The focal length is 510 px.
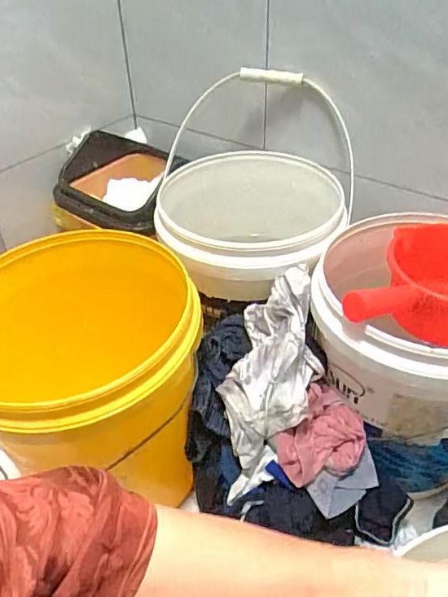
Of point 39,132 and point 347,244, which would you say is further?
point 39,132

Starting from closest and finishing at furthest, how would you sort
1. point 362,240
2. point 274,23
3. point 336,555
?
1. point 336,555
2. point 274,23
3. point 362,240

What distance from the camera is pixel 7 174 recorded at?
3.260 ft

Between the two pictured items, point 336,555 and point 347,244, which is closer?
point 336,555

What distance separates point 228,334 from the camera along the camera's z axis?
74.2 cm

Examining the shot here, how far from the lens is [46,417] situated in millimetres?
522

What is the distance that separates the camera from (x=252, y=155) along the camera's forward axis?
88.3 cm

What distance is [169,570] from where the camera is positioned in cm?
28.7

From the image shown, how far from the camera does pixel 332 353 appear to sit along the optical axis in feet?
2.20

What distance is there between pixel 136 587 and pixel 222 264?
1.617 feet

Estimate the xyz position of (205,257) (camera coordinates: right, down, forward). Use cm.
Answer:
(-2.6, -5.7, 72.7)

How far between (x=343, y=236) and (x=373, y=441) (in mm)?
290

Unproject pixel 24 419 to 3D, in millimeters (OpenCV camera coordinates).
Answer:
(-202, 123, 521)

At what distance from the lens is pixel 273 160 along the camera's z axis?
877mm

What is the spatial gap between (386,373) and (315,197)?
40.7cm

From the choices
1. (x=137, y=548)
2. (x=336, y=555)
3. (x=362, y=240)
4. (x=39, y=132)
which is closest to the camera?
(x=137, y=548)

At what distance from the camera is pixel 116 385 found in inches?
20.34

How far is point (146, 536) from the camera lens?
28.1 centimetres

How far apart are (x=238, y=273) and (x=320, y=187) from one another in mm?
265

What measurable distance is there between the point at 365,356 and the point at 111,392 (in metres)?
0.29

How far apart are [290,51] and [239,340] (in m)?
0.43

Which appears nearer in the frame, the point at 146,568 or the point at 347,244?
the point at 146,568

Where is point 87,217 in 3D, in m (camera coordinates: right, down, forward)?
(-0.245, -0.145, 0.931)
